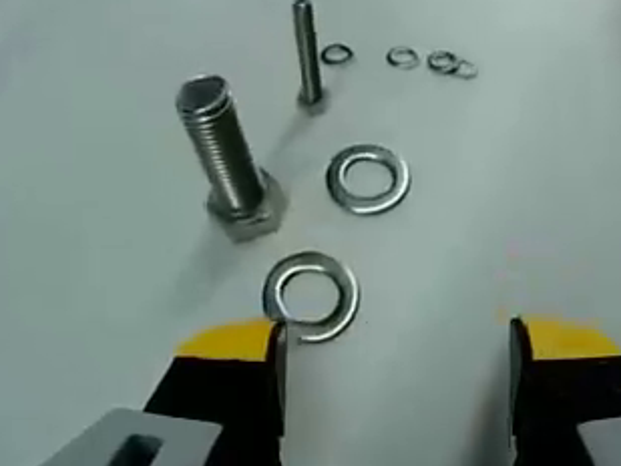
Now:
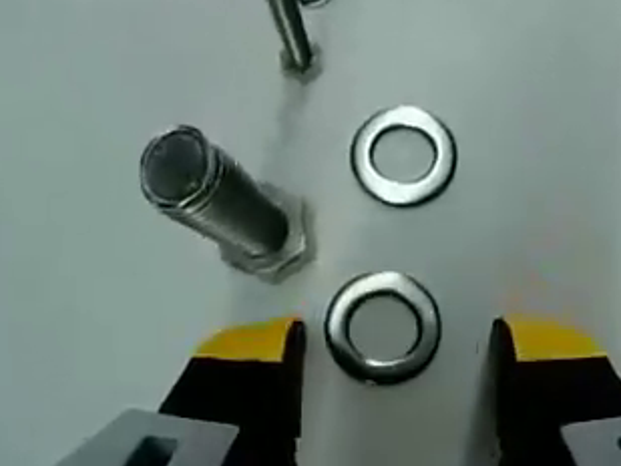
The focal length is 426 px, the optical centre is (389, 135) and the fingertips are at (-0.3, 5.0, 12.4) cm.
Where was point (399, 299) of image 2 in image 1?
[330, 277]
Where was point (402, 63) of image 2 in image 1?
[390, 118]
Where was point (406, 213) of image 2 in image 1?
[359, 218]
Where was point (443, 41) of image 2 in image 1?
[426, 109]
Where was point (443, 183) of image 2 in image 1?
[393, 204]
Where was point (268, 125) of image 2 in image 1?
[270, 141]
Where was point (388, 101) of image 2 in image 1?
[370, 141]
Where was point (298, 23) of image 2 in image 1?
[315, 66]
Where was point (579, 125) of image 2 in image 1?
[523, 188]
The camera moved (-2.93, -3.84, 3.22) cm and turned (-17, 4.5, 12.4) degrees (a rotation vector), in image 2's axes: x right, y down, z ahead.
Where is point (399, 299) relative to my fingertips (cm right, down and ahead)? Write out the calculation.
Same point in image 1: (330, 277)
Lens distortion: small
Without the rotation = (330, 277) rotated by (17, -4.5, -12.4) degrees = (317, 160)
Shift in y = 160 - 299 = -139 px
Pixels from centre = 160 - 135 = 25 px
Depth = (focal length · move down - pixels from centre · move ahead) / shift = (426 · (-3.84) - 25 · 3.22) / (-139) = (-1635.84 - 80.5) / (-139) = -1716.34 / (-139) = 12.3 cm
Right of the camera ≈ 0.3 cm
Down from the camera ≈ 5.0 cm
Offset = (right, down, depth) - fingertips = (0.3, 5.0, 12.3) - (-0.3, 5.0, 12.4) = (0.6, 0.0, -0.1) cm
Between the fingers? yes
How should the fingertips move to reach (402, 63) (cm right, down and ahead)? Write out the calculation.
Same point in image 1: (390, 118)
Lens distortion: small
Without the rotation = (390, 118) rotated by (17, -4.5, -12.4) degrees = (337, -9)
Shift in y = -9 - 63 = -72 px
Pixels from centre = -9 - 135 = -144 px
Depth = (focal length · move down - pixels from centre · move ahead) / shift = (426 · (-3.84) - (-144) · 3.22) / (-72) = (-1635.84 - (-463.68)) / (-72) = -1172.16 / (-72) = 16.3 cm
Right of the camera = (x - centre x) · depth / focal length = (402 - 389) · 16.3 / 426 = 0.5 cm
Down from the camera = (y - centre y) · depth / focal length = (63 - 135) · 16.3 / 426 = -2.8 cm
Offset = (right, down, depth) - fingertips = (0.5, -2.8, 16.3) - (-0.3, 5.0, 12.4) = (0.8, -7.8, 3.9) cm
Between the fingers? no
